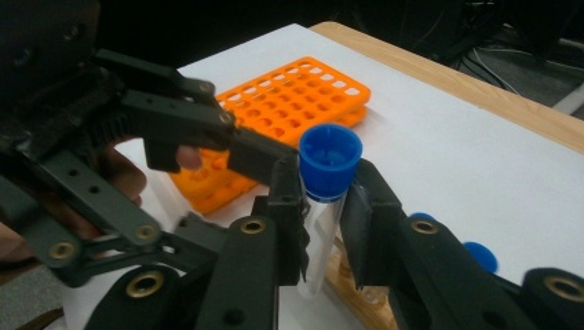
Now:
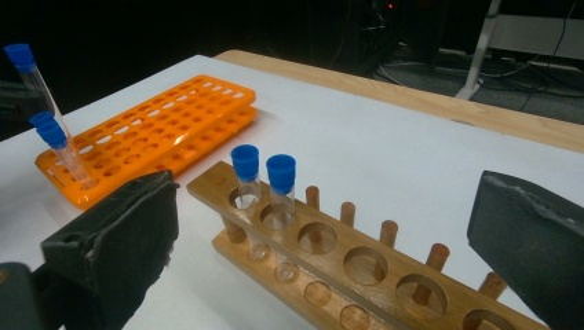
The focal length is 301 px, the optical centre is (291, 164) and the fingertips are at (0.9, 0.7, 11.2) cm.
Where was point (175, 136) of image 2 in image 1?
[285, 133]
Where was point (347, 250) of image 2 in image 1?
out of view
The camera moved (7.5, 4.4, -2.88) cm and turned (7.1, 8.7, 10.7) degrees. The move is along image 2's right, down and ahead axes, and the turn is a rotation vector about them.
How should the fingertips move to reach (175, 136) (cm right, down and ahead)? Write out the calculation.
Same point in image 1: (285, 133)
Lens distortion: small
Corrected for the turn = (285, 133) rotated by (-7.1, -8.7, -10.7) degrees = (237, 176)
Parallax in x = 237 − 175 = 62 px
Pixels from centre = 237 − 291 = -54 px
Depth = (focal length × move right − pixels from centre × move ahead) ÷ parallax = (301 × 7.5 − (-54) × (-2.88)) ÷ 62 = (2257.5 − 155.52) ÷ 62 = 2101.98 ÷ 62 = 33.9 cm
Right of the camera = (x − centre x) × depth ÷ focal length = (175 − 291) × 33.9 ÷ 301 = -13.1 cm
Down from the camera = (y − centre y) × depth ÷ focal length = (136 − 164) × 33.9 ÷ 301 = -3.2 cm
From the fingertips = (right, down, depth) − fingertips = (-13.1, -3.2, 33.9) − (0.9, 0.7, 11.2) = (-14.0, -3.9, 22.7) cm
If I closed now, would that point be between the fingertips? no
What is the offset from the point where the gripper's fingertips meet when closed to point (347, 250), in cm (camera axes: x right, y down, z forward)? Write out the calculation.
Same point in image 1: out of view, so can't triangulate
Depth ≈ 16.5 cm
Right of the camera = (x − centre x) × depth ÷ focal length = (347 − 291) × 16.5 ÷ 301 = 3.1 cm
Down from the camera = (y − centre y) × depth ÷ focal length = (250 − 164) × 16.5 ÷ 301 = 4.7 cm
From the fingertips = (right, down, depth) − fingertips = (3.1, 4.7, 16.5) − (0.9, 0.7, 11.2) = (2.2, 4.0, 5.3) cm
If I closed now, would that point be between the fingertips? no
